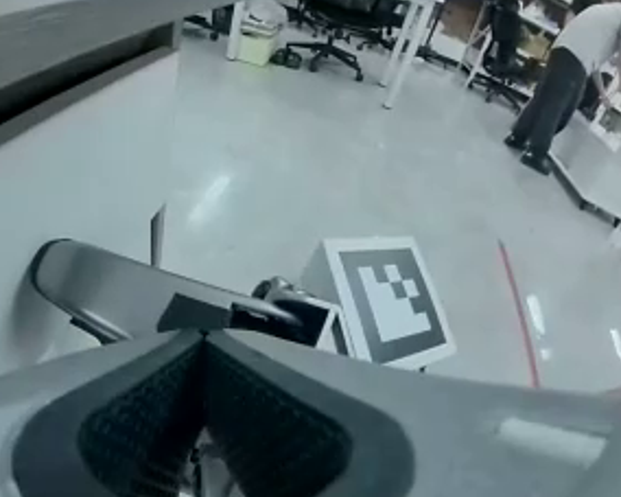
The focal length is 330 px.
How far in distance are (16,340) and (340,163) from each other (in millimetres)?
1491

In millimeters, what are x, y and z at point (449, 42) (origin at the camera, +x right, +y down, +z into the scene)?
(2027, -2597, 3950)

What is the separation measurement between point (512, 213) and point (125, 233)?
1.996 metres

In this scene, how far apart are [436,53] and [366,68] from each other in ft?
5.963

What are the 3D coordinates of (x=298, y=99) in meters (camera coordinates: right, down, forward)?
(-0.040, -0.875, 1.850)

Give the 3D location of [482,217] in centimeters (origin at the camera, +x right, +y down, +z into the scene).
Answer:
(83.7, -12.0, 162.2)

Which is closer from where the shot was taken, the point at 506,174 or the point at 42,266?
the point at 42,266

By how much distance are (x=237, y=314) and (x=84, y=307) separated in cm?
5.7

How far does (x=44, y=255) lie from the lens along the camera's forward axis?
104 mm

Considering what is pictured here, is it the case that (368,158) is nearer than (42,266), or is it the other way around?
(42,266)

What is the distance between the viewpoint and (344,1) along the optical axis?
2.138 m

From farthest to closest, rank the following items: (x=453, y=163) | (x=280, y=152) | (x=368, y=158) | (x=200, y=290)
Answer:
1. (x=453, y=163)
2. (x=368, y=158)
3. (x=280, y=152)
4. (x=200, y=290)

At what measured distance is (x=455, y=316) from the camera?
115.0cm

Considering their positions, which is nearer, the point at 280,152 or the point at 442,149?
the point at 280,152

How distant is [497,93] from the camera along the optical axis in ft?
11.377

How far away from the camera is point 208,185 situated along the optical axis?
3.690 ft

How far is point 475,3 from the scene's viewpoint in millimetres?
3528

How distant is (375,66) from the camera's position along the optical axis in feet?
9.256

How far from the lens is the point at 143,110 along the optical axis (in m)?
0.145

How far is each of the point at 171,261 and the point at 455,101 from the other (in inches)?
115.04

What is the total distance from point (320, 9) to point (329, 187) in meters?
1.642

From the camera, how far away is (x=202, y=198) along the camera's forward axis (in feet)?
3.530

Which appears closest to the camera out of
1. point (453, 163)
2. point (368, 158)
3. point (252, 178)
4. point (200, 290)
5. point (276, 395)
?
point (276, 395)
